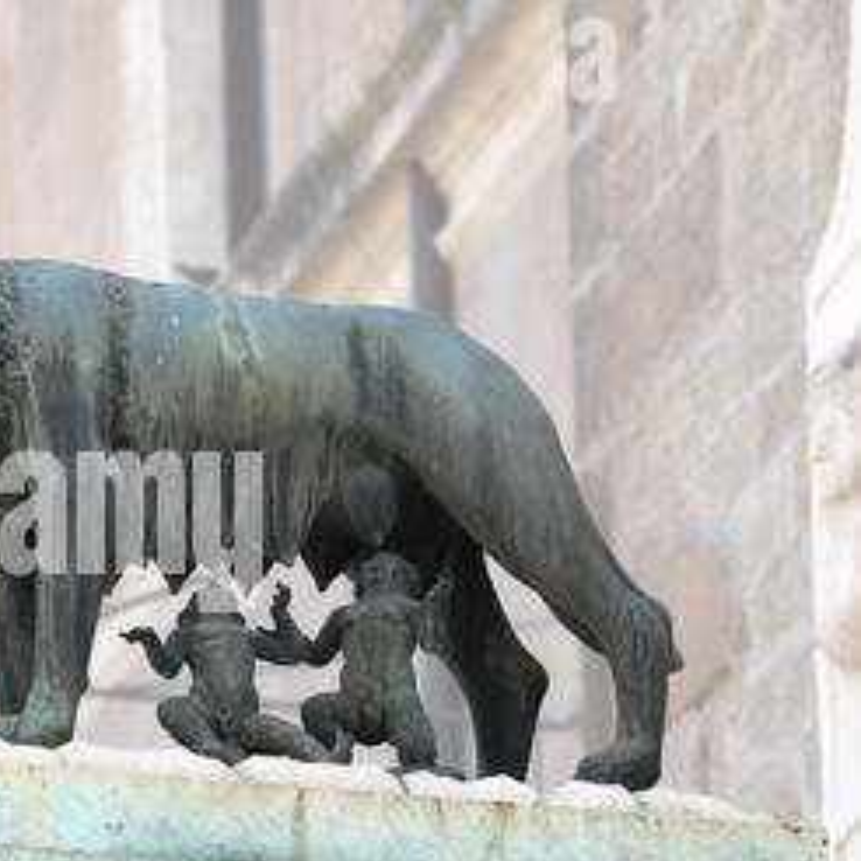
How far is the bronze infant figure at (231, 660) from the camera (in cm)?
1047.7
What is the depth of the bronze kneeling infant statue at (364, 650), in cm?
1058.6
